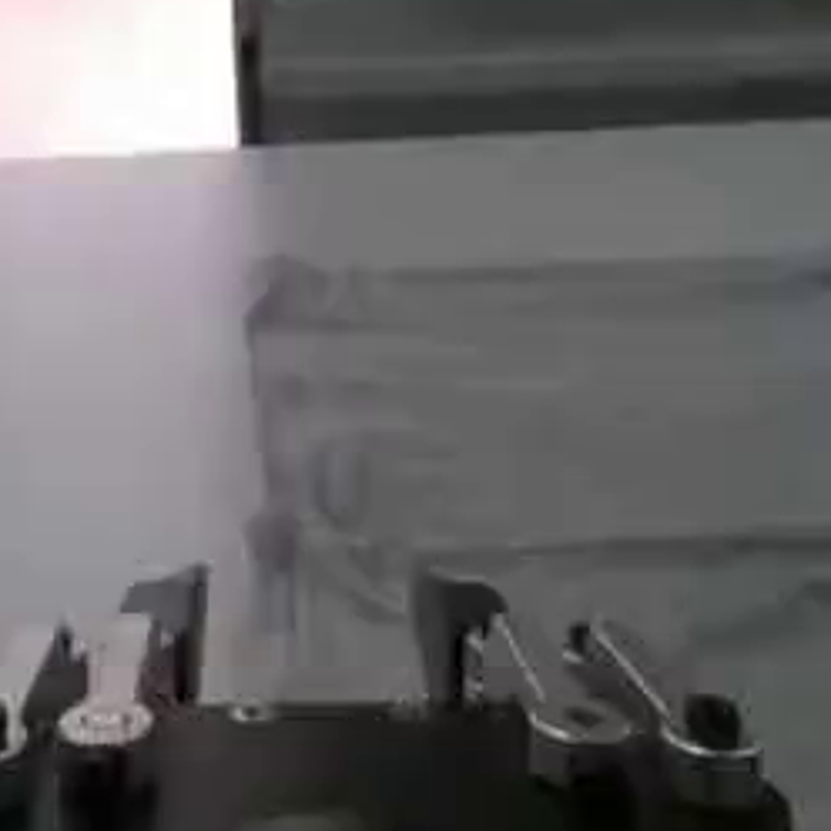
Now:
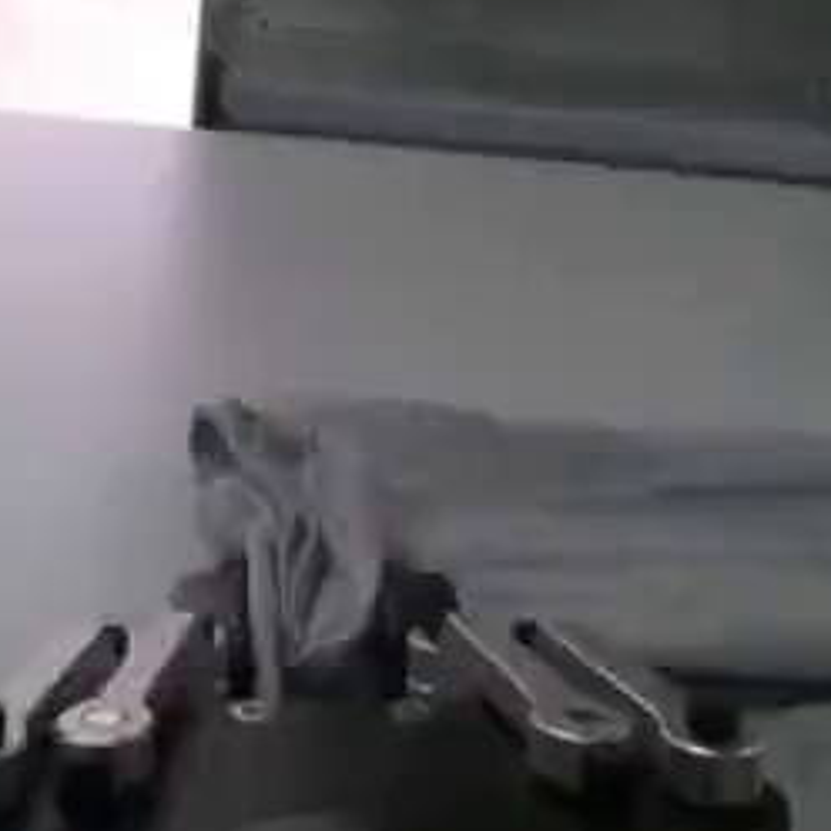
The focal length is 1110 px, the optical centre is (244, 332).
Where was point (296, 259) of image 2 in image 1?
[329, 272]
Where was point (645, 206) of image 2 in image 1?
[637, 166]
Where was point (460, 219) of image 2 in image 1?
[470, 208]
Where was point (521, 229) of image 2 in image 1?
[523, 210]
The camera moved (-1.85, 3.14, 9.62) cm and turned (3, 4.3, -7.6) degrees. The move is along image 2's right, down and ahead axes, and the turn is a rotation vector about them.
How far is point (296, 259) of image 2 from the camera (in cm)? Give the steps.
Match in image 1: (329, 272)
Lens distortion: small
Corrected for the turn = (329, 272) rotated by (-3, -4.3, 7.6) degrees = (249, 336)
Parallax in y = 336 − 259 = 77 px
Pixels from centre = 336 − 332 = 4 px
Depth = (focal length × move down − pixels from centre × move ahead) ÷ parallax = (1110 × 3.14 − 4 × 9.62) ÷ 77 = (3485.4 − 38.48) ÷ 77 = 3446.92 ÷ 77 = 44.8 cm
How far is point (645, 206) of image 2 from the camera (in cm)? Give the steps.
Match in image 1: (637, 166)
Lens distortion: small
Corrected for the turn = (637, 166) rotated by (-3, -4.3, 7.6) degrees = (558, 274)
Parallax in x = 558 − 645 = -87 px
Pixels from centre = 558 − 244 = 314 px
Depth = (focal length × move right − pixels from centre × move ahead) ÷ parallax = (1110 × (-1.85) − 314 × 9.62) ÷ (-87) = (-2053.5 − 3020.68) ÷ (-87) = -5074.18 ÷ (-87) = 58.3 cm
